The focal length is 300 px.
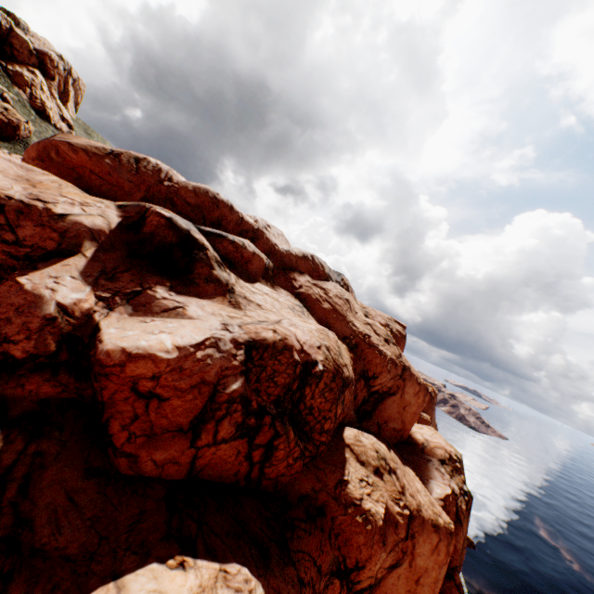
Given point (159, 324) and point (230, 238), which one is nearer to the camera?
point (159, 324)

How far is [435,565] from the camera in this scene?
74.9 feet

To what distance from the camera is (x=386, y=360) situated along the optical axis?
31250 mm

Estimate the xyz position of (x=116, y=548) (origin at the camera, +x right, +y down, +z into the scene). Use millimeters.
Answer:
(-6505, 9047, 10703)

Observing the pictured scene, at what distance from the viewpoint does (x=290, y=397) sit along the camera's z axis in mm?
17484

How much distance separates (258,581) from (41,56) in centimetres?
9907

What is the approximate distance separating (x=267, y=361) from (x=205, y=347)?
3.76 meters

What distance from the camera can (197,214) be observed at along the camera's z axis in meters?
27.5

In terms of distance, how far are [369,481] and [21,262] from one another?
998 inches

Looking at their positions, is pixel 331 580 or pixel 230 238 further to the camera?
pixel 230 238

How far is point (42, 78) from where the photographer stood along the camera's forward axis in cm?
6450

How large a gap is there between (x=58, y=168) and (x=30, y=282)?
16.1 metres

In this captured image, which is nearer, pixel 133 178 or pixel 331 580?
pixel 331 580

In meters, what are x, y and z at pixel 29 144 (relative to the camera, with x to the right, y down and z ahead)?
(-46.29, -26.39, 51.34)

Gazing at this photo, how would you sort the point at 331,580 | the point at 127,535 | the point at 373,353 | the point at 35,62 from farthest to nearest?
the point at 35,62, the point at 373,353, the point at 331,580, the point at 127,535

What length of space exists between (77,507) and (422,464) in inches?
1305

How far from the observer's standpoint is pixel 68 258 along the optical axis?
16.9m

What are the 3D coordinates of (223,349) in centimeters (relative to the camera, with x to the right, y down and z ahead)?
(-400, 284, 1611)

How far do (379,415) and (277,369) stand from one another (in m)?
22.0

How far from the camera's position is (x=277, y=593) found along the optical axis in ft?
39.7

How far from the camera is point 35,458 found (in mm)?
11734

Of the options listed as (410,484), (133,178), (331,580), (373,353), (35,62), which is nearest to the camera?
(331,580)

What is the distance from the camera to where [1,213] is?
53.5 feet
